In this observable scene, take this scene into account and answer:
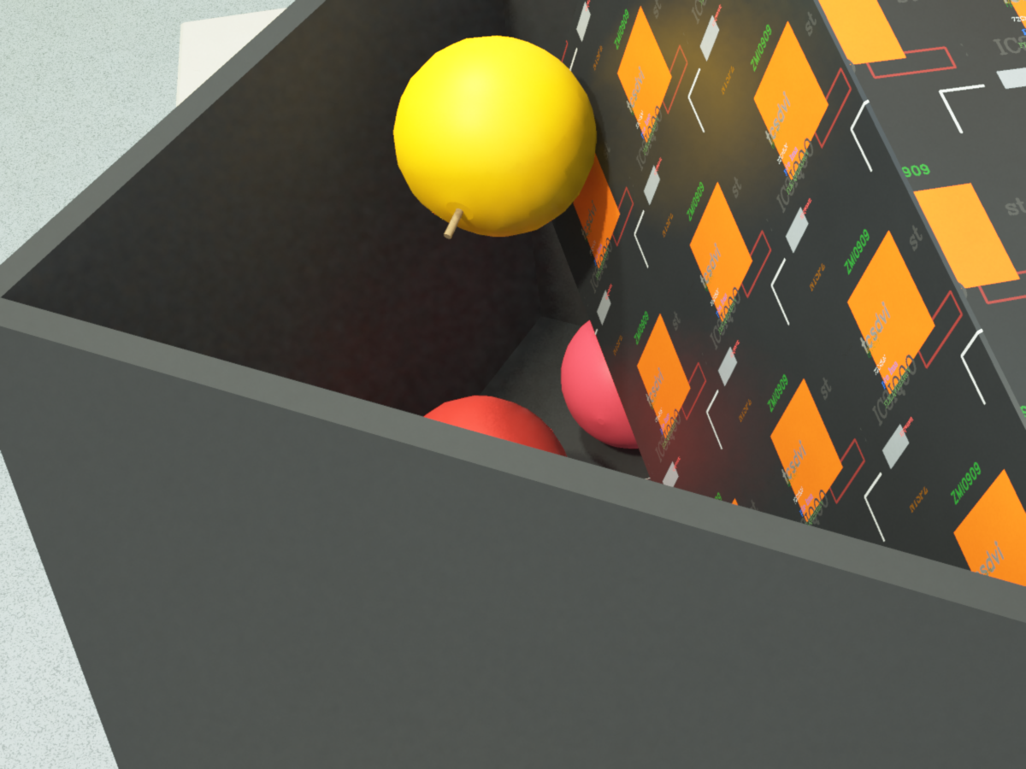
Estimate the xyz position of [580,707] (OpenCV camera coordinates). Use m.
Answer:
(0.018, 0.084, 0.514)

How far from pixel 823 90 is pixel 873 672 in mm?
147

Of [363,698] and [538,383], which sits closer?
[363,698]

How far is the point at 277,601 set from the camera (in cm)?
55.3

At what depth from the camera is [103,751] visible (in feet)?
5.852

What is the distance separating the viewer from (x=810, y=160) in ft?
1.664

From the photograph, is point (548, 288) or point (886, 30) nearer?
point (886, 30)

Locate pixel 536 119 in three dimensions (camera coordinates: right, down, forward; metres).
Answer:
(0.007, -0.082, 0.610)

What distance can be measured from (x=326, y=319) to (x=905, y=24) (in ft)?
0.898

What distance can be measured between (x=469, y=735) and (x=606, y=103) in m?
0.210

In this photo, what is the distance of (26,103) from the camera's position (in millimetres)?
2671

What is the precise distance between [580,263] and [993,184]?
0.229 meters

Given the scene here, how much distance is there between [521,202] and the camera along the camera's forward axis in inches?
24.38

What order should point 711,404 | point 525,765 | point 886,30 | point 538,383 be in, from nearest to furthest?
point 886,30
point 525,765
point 711,404
point 538,383

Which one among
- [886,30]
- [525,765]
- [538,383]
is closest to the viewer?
[886,30]

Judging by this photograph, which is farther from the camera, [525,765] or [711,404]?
[711,404]

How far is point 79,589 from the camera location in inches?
23.78

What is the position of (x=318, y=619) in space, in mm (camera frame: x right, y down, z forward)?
(-54, 66, 549)

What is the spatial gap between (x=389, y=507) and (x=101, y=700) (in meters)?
0.191

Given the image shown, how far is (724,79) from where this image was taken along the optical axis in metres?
0.547

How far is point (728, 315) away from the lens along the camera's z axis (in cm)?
57.0

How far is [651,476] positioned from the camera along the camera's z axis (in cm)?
64.9

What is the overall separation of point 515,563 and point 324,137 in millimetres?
233
